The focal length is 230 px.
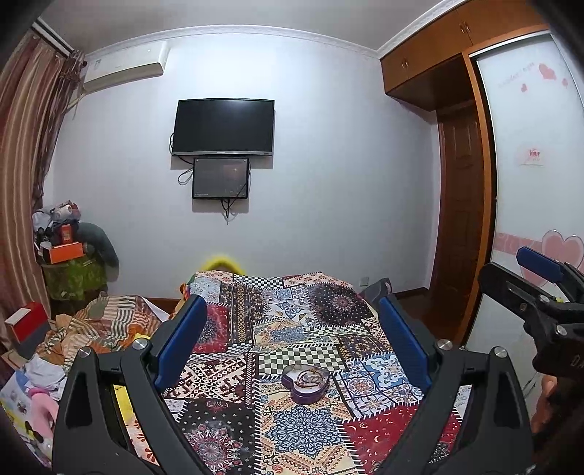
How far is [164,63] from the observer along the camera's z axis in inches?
46.51

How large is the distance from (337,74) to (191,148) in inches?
54.02

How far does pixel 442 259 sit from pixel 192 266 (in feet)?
7.444

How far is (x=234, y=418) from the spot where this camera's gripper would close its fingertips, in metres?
0.344

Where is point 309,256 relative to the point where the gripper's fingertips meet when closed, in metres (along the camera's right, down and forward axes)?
(0.131, 0.134, 1.634)

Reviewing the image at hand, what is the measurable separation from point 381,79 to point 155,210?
7.539ft

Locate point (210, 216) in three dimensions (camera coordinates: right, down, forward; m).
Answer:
(-0.589, -0.132, 1.538)

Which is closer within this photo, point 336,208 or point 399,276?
point 336,208

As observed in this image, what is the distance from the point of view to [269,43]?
1384 mm

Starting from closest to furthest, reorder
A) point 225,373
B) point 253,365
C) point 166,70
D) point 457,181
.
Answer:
point 225,373, point 253,365, point 166,70, point 457,181

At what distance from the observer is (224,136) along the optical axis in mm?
1395

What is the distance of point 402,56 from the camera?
1.307m

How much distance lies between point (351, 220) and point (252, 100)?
121.8cm

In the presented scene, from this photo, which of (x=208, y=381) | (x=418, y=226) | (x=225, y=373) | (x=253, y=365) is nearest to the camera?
(x=208, y=381)

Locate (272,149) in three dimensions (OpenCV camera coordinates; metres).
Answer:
(-0.146, -0.628, 1.562)

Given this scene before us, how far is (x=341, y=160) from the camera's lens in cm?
169.7

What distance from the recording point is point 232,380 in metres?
0.405

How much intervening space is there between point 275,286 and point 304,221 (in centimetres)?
77.7

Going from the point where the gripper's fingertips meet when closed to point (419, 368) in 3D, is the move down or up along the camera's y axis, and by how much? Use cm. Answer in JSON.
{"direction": "down", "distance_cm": 1.7}

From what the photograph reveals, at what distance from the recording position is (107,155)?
1.232m

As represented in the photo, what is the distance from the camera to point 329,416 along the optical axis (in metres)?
0.300

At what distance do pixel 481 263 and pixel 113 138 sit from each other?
8.761 ft

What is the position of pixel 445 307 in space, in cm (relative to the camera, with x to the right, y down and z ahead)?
(149.0, 70.5, 172.9)

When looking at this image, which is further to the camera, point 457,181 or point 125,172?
point 457,181

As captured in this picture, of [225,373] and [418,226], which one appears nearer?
[225,373]

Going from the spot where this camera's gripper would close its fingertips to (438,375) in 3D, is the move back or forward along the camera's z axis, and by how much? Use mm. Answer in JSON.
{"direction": "back", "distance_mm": 78}

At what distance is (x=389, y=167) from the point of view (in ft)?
5.932
